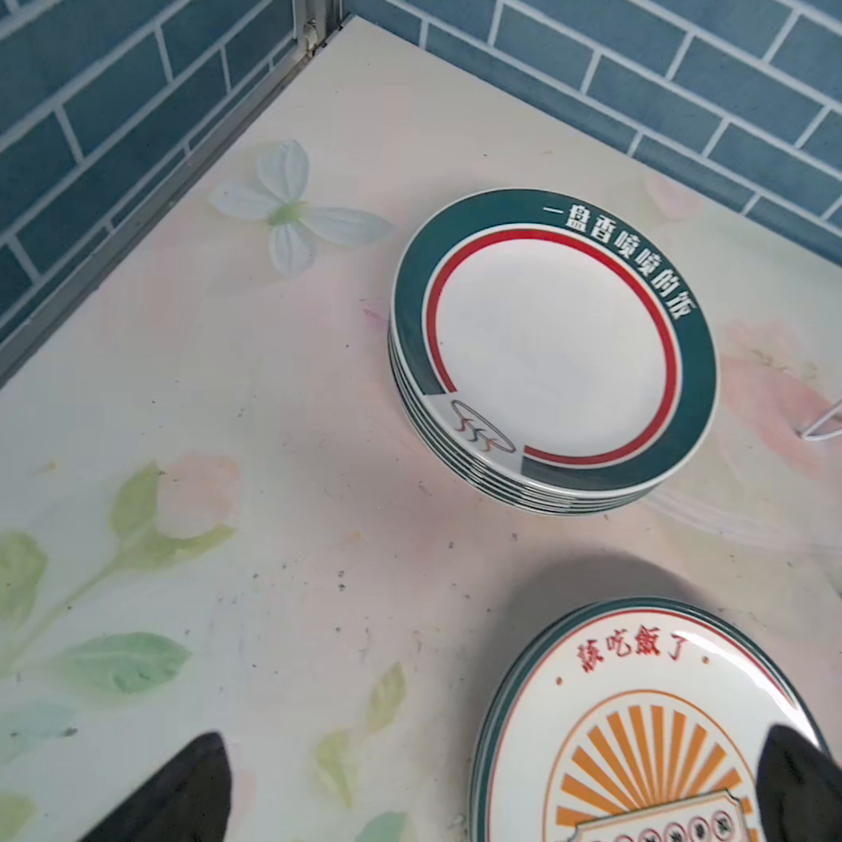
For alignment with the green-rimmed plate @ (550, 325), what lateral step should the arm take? Probably 4.3 centimeters to the right.
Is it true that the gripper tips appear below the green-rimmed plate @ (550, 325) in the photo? Yes.
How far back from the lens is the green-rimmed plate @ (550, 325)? 34.6 centimeters, roughly.
